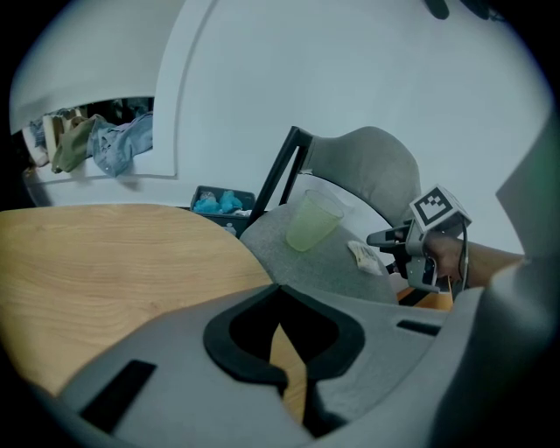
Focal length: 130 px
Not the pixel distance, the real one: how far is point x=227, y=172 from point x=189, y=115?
About 297 mm.

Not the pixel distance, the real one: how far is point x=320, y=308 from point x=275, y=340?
About 104 mm.

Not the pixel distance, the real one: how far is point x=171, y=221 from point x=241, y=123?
About 494 mm.

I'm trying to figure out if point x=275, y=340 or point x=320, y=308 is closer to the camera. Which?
Point x=320, y=308.

